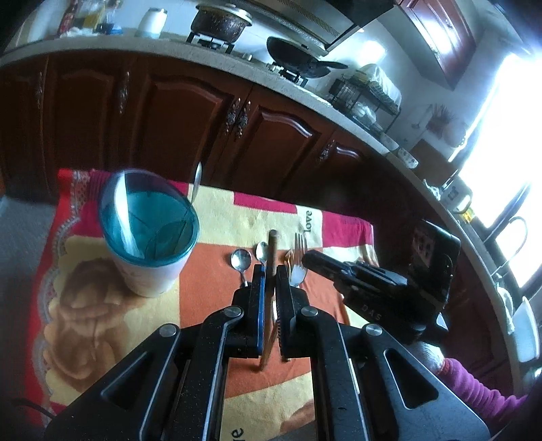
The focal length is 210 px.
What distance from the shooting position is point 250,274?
373 mm

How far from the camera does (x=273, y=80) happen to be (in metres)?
0.58

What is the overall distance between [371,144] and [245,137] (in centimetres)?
61.1

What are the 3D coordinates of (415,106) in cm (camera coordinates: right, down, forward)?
(123.1, -96.5, 121.9)

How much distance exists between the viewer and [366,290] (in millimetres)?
177

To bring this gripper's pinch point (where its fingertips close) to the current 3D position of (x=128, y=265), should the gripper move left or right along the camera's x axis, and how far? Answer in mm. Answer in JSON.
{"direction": "left", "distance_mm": 142}

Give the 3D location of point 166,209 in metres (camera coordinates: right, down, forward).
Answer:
(-0.133, -0.016, 0.251)

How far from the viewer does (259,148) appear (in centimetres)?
79.7

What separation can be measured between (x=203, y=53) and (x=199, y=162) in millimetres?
423

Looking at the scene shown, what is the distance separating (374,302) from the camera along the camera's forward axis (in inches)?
6.12

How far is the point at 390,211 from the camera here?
36.31 inches

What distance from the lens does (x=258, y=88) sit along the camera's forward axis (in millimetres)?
602

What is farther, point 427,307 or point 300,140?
point 300,140

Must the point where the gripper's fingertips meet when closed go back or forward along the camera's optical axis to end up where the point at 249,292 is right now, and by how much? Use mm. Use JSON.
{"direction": "back", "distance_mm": 35}

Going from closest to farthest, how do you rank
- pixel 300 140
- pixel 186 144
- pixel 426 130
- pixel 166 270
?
pixel 166 270
pixel 186 144
pixel 300 140
pixel 426 130

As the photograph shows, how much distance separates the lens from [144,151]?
652mm

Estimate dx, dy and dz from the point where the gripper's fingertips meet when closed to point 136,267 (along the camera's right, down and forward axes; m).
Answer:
(-0.132, 0.011, 0.047)

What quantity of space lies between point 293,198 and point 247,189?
255 millimetres

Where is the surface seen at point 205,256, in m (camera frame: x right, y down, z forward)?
(-0.111, 0.061, 0.355)

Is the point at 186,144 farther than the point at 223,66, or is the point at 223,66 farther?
the point at 186,144

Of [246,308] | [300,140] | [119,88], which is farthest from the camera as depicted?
[300,140]

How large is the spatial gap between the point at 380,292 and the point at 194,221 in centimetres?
22.6

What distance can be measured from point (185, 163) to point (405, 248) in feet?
3.41

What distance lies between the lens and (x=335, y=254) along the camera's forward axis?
53.4 cm

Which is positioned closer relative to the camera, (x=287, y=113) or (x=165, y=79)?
(x=165, y=79)

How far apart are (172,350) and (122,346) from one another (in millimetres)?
235

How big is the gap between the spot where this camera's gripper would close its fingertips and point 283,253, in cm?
32.8
